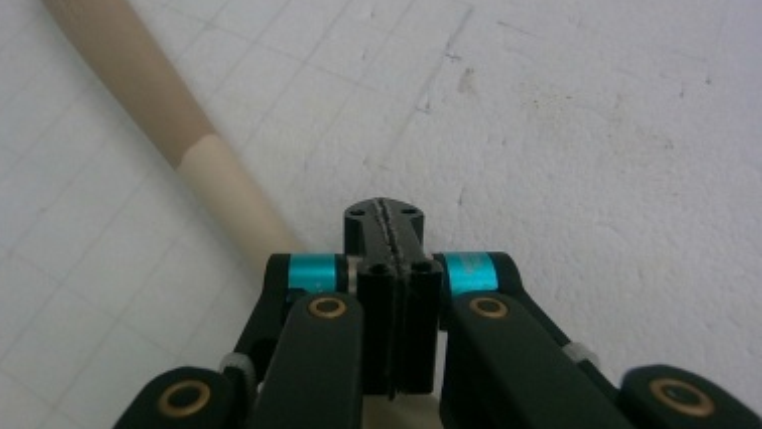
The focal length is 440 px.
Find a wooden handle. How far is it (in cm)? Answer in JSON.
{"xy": [97, 21], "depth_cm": 14.3}
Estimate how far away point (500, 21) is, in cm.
14.7
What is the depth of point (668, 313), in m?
0.108
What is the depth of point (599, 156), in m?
0.126
